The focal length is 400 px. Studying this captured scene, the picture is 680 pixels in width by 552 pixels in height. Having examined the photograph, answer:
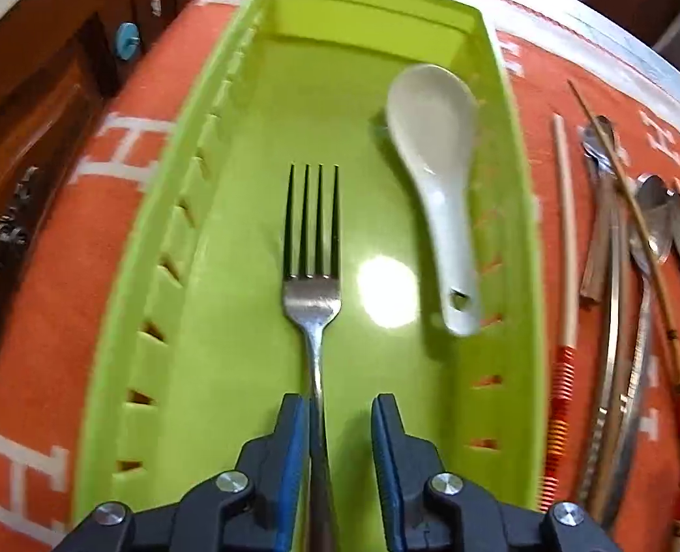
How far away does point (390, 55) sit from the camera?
0.205 metres

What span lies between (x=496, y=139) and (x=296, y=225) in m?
0.087

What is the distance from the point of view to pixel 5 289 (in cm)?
19.8

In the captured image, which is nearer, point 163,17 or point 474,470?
point 474,470

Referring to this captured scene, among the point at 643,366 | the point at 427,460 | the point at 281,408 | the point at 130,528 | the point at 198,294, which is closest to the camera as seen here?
the point at 130,528

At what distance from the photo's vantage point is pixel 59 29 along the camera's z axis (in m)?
0.186

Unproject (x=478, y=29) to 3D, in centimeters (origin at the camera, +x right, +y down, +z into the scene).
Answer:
(7.4, -13.3, 17.6)

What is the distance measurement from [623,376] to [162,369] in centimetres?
19.9

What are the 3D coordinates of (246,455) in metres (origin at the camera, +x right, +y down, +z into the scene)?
(-0.023, 0.043, 0.087)

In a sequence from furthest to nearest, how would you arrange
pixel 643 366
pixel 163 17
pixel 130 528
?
pixel 163 17 → pixel 643 366 → pixel 130 528

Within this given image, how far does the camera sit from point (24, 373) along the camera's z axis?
11.5 centimetres

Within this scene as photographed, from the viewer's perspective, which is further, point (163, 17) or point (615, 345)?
point (163, 17)

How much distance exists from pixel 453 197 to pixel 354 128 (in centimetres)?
5.7

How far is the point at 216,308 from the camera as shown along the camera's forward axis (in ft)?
0.449

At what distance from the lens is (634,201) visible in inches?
7.16

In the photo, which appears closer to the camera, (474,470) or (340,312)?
(474,470)

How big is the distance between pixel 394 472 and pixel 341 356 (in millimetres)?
60

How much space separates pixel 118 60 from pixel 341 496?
1.220 ft

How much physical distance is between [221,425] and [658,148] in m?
0.362

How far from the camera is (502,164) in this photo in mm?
139

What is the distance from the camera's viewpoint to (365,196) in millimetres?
164

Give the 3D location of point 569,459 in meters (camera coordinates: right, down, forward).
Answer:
(0.099, 0.076, 0.138)

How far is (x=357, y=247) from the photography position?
155mm
